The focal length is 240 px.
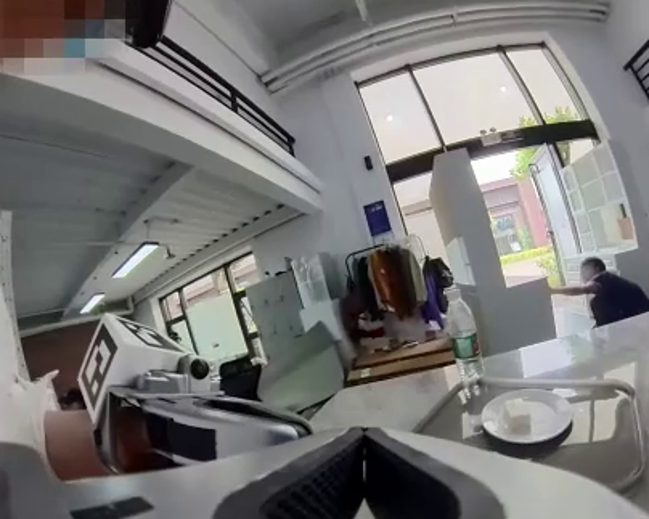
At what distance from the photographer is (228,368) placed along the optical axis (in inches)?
82.42

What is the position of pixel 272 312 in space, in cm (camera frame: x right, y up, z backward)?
(-77.5, -75.5, -348.5)

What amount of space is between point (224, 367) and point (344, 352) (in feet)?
4.86

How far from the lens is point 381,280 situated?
2.86 meters

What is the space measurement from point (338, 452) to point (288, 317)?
3417mm

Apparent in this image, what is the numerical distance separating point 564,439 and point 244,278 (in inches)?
184.64

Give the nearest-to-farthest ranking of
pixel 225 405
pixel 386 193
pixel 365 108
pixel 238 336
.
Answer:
pixel 225 405 → pixel 386 193 → pixel 365 108 → pixel 238 336

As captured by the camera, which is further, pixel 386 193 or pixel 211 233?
pixel 211 233

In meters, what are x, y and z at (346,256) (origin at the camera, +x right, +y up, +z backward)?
(0.310, 0.051, -3.509)

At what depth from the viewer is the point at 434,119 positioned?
347.2 cm

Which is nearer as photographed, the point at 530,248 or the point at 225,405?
the point at 225,405

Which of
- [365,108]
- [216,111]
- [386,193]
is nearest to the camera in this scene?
[216,111]

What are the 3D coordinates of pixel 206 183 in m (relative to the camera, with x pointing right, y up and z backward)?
(-1.363, 0.893, -2.751)

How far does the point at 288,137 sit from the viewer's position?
391.6 cm

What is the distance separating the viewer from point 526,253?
3.16 meters

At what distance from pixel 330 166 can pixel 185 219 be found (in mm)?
2241

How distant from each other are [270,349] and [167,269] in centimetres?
312.9

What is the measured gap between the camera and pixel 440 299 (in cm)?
277.9

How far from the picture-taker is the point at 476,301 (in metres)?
1.70

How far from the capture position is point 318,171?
3.84m

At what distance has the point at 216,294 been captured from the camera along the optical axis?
473.9 cm

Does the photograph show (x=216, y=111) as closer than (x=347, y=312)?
Yes

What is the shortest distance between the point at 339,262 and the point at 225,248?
2.19 metres
